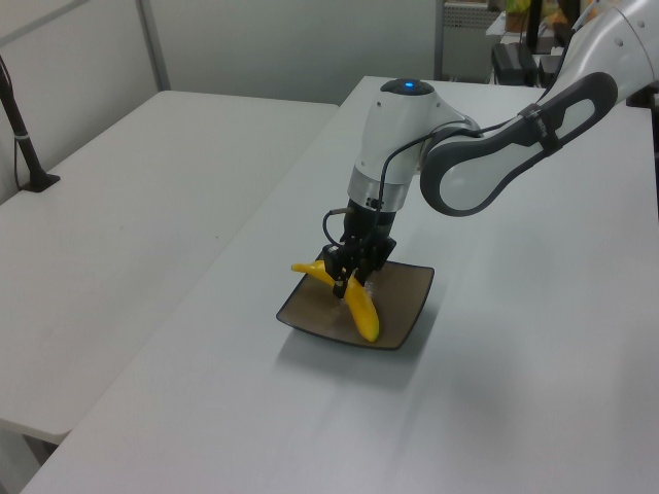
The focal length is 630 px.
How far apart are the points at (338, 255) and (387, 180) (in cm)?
14.4
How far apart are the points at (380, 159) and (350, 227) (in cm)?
12.6
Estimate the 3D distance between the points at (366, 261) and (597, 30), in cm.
46.1
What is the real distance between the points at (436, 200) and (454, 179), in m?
0.040
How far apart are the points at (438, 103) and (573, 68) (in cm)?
17.2
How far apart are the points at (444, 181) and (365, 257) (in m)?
0.247
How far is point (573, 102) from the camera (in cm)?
75.2
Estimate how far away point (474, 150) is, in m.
0.775
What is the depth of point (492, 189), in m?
0.791
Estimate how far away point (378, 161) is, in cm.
86.8
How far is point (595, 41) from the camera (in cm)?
76.7
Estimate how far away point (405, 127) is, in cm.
83.5
